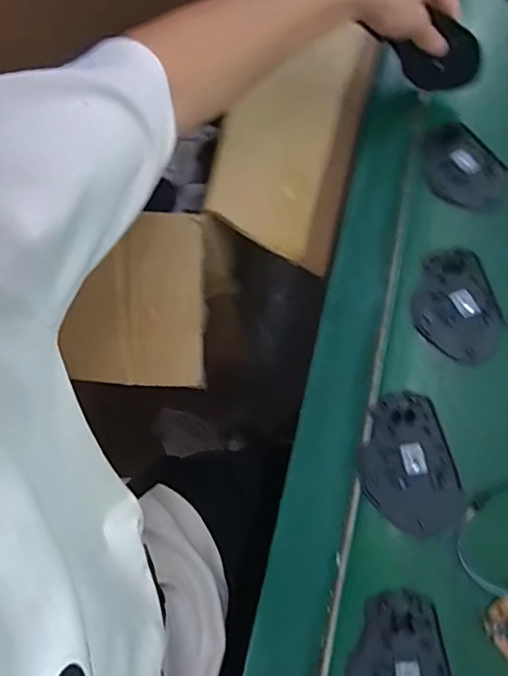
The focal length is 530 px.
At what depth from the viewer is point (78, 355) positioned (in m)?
0.532

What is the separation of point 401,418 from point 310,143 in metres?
0.316

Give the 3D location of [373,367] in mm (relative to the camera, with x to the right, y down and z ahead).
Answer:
(104, 26, 462)

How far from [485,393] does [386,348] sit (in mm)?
90

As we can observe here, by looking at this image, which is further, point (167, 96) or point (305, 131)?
point (305, 131)

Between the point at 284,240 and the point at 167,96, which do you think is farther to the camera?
the point at 284,240

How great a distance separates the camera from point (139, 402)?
117.7cm

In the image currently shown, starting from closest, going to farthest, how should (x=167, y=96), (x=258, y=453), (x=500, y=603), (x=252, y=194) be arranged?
(x=167, y=96), (x=500, y=603), (x=252, y=194), (x=258, y=453)

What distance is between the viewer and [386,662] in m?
0.379

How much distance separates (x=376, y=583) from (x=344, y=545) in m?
0.035

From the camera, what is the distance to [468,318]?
1.548 feet

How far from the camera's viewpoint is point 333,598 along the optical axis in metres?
0.400

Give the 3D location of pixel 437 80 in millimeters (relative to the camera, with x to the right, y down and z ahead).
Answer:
(202, -285, 579)

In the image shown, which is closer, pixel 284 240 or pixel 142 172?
pixel 142 172

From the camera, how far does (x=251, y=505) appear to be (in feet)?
2.065

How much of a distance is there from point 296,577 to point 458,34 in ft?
1.794

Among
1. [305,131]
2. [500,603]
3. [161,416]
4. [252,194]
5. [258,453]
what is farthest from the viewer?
[161,416]

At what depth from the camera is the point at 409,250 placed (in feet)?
1.661

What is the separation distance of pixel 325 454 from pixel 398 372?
95 mm

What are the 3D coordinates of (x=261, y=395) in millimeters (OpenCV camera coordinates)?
(15, 122, 1138)

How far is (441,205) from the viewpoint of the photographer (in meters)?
0.528

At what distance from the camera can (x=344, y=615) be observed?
0.394m

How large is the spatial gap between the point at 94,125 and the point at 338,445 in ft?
0.982
